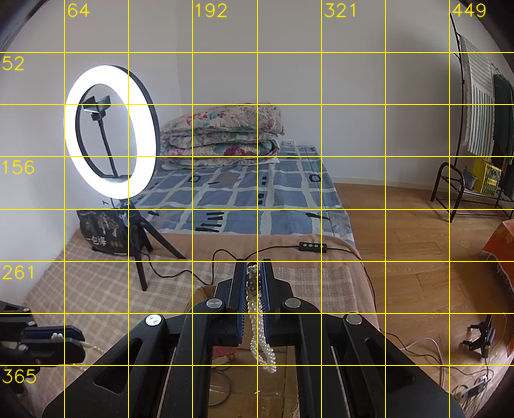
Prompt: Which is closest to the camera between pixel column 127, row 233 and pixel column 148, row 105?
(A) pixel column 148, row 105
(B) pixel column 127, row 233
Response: (A) pixel column 148, row 105

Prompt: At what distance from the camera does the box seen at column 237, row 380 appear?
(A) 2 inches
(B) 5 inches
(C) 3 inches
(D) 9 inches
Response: (D) 9 inches

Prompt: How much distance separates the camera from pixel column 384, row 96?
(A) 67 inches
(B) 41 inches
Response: (B) 41 inches

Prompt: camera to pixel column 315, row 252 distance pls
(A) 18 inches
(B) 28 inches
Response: (A) 18 inches

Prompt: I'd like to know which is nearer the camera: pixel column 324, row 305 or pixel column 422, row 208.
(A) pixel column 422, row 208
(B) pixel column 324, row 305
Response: (B) pixel column 324, row 305

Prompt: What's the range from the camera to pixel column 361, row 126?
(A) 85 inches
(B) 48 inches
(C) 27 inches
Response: (B) 48 inches

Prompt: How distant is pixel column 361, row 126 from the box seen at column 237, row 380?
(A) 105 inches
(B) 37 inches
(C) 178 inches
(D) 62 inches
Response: (D) 62 inches

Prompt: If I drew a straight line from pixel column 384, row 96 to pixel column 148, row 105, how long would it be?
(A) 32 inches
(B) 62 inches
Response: (B) 62 inches

